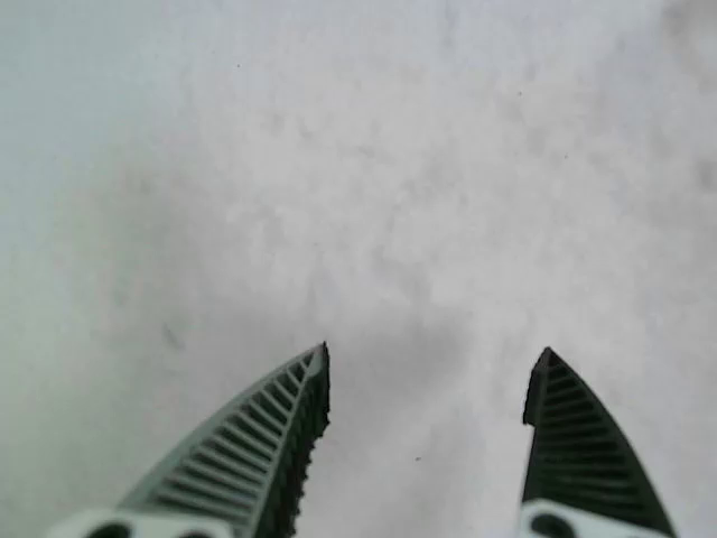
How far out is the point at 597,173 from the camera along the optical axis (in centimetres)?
15.4

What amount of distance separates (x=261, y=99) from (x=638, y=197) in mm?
130

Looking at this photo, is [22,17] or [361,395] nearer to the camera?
[361,395]

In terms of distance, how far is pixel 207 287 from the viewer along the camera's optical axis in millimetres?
179

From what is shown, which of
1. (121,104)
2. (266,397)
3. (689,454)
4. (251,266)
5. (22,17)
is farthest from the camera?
(22,17)

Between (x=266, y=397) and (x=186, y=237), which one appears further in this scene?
(x=186, y=237)

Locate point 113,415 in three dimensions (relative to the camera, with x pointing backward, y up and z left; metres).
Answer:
(-0.180, -0.052, 0.087)

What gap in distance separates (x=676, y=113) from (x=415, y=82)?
0.080m

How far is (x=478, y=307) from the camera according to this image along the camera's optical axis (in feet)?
0.514

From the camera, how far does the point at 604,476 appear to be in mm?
85

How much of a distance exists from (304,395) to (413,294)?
0.213 ft

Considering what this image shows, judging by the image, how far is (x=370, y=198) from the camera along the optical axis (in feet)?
0.558

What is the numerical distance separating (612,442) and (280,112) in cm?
14.7

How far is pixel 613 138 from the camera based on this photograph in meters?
0.155

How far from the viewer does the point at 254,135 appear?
0.184 m

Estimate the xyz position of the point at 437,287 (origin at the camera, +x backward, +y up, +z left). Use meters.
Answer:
(-0.160, -0.006, -0.025)

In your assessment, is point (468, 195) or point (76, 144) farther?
point (76, 144)

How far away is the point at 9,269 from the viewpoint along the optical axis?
20.1cm

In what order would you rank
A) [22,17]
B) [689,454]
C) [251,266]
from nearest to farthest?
[689,454] < [251,266] < [22,17]

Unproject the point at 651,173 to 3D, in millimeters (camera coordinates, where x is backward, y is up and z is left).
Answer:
(-151, 28, -87)

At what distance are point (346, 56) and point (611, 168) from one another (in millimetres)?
96

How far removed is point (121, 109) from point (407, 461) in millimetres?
169

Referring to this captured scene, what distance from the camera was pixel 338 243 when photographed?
170 mm
